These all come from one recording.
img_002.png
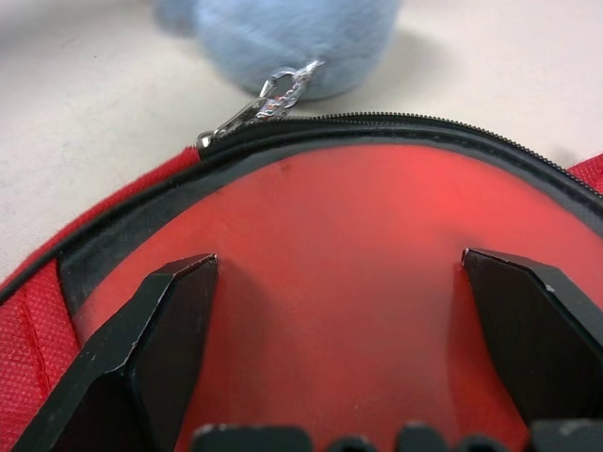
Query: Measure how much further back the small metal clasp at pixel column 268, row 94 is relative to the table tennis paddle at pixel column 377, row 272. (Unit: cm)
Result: Approx. 3.9 cm.
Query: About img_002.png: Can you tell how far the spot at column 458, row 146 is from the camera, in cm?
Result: Approx. 12.7 cm.
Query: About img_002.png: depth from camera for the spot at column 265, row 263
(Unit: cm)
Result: Approx. 10.1 cm.
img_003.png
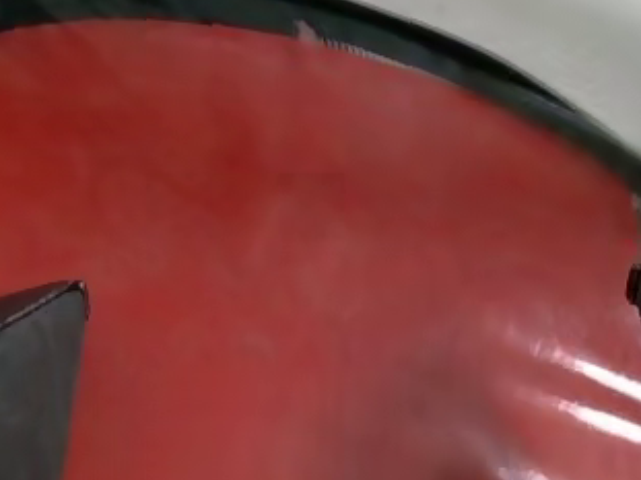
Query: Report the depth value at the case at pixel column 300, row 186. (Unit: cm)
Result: Approx. 15.2 cm.
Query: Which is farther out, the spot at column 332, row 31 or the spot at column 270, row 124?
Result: The spot at column 332, row 31.
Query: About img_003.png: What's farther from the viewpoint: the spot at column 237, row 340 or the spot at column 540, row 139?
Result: The spot at column 540, row 139.
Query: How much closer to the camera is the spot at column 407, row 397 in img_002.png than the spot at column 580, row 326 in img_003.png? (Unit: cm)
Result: 5.5 cm.
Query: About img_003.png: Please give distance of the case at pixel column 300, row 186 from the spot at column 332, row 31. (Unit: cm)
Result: Approx. 5.1 cm.
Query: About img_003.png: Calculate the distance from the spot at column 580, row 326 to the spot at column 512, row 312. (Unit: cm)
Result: Approx. 1.2 cm.
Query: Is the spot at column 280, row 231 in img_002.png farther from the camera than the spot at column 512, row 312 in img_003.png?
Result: No.
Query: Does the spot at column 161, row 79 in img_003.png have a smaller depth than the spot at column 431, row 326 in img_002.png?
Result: No.
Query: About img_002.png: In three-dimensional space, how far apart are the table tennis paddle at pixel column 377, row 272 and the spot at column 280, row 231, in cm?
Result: Approx. 2.9 cm.
